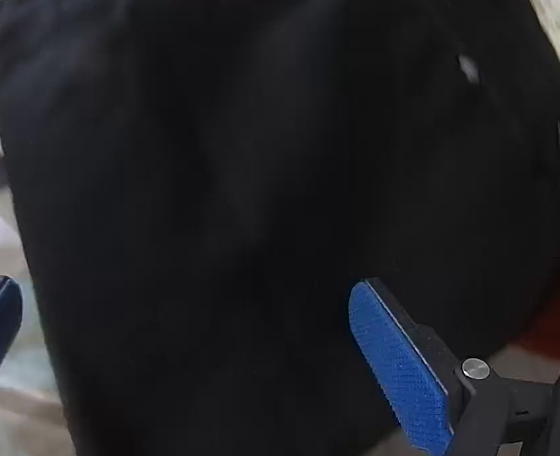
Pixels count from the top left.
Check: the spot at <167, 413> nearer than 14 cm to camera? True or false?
True

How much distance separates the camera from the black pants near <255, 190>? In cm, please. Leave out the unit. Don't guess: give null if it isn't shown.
13.4

